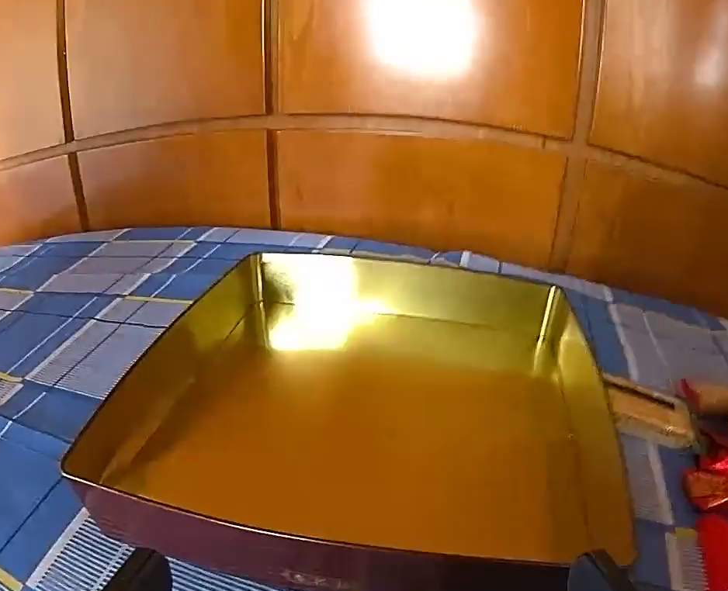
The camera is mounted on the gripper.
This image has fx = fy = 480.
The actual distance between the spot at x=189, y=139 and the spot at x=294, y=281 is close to 36.0 cm.
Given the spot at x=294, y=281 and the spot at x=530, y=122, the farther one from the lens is the spot at x=530, y=122.
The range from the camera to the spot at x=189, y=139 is 64.2 cm.
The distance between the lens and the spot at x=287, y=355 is 37.1 cm.
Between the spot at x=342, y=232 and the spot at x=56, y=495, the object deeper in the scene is the spot at x=342, y=232.
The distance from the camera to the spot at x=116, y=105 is 63.9 cm.
